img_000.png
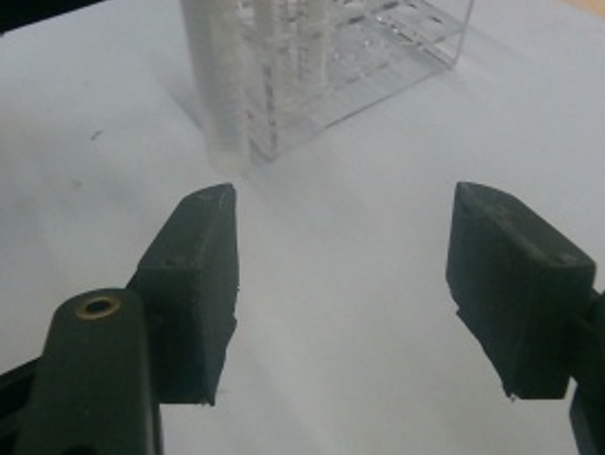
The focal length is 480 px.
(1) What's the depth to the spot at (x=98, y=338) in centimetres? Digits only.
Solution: 6.7
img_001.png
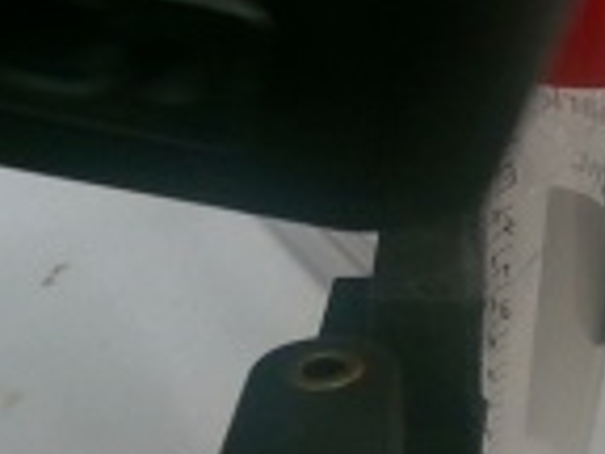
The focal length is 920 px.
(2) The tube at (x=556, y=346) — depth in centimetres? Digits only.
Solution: 8.9
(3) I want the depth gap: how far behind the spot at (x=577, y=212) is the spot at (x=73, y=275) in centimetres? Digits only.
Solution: 19.0
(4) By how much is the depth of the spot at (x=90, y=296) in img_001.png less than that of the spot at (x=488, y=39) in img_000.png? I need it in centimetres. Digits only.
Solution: 9.5
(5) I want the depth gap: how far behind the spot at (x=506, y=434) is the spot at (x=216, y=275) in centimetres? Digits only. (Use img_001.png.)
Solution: 15.9
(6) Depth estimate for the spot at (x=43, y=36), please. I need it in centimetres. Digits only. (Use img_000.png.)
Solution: 36.1
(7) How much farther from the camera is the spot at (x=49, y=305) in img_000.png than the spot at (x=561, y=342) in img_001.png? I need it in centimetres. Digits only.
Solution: 13.6
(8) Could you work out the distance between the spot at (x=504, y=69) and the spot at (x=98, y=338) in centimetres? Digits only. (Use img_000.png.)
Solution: 33.6
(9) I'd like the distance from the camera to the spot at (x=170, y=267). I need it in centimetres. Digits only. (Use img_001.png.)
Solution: 26.4
